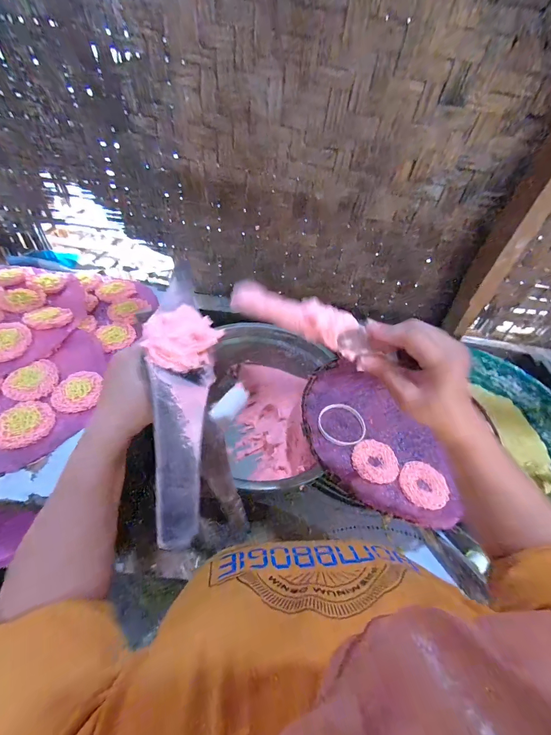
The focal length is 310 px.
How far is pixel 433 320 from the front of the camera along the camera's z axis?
0.911 metres

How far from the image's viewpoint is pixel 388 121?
61.8cm

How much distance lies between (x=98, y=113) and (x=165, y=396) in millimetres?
803

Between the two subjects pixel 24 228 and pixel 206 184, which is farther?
pixel 24 228

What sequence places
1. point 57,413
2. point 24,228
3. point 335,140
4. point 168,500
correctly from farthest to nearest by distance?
point 24,228, point 335,140, point 57,413, point 168,500

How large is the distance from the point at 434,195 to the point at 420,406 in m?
0.646

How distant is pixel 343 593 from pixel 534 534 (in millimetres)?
198

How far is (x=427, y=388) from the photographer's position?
0.275 meters

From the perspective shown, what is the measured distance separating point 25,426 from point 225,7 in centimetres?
76.3

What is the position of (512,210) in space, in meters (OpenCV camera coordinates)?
(0.511, -0.338, 0.672)

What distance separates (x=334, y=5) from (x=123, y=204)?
0.622 metres

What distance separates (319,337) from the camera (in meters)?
0.273

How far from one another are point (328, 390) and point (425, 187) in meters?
0.505

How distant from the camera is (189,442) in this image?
226mm

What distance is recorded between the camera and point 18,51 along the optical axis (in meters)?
0.630

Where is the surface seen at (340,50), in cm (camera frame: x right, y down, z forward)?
(11.5, -56.4, 55.5)

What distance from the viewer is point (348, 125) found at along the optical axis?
2.079ft

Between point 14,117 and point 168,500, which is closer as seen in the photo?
point 168,500

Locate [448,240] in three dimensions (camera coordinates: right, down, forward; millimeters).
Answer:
(433, -317, 780)

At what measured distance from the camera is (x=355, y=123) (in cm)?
62.8

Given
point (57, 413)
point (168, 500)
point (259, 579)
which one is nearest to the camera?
point (168, 500)

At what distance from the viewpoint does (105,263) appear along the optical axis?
3.405 ft
